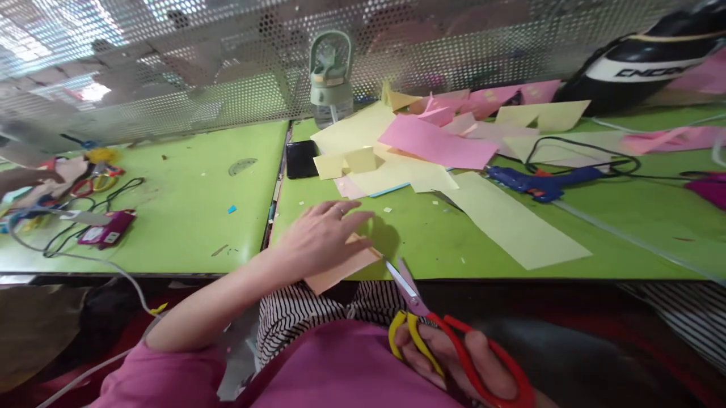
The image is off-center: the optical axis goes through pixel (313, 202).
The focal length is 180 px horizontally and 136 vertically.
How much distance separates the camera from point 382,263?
25.7 cm

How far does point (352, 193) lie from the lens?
348 millimetres

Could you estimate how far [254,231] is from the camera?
0.336 m

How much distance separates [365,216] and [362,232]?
0.087 metres

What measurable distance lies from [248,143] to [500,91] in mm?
628

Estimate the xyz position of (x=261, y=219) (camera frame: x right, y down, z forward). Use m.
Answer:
(-0.102, 0.044, 0.350)

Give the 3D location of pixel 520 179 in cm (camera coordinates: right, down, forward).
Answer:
(33.4, -5.0, 29.0)

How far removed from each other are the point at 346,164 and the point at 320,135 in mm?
164

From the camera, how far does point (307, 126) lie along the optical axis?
0.548m

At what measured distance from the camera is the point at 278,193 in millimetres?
387

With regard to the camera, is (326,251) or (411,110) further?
(411,110)

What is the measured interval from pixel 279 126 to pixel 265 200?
34.4 cm

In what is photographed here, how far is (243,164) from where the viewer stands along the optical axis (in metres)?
0.472

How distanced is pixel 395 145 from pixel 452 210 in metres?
0.206

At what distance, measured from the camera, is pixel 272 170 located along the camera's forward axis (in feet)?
1.426

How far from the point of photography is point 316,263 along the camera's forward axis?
0.175 meters

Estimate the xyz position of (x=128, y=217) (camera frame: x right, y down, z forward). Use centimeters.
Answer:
(-44.7, 4.7, 43.3)

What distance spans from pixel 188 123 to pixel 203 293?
816 mm

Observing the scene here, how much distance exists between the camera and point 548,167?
0.308 meters
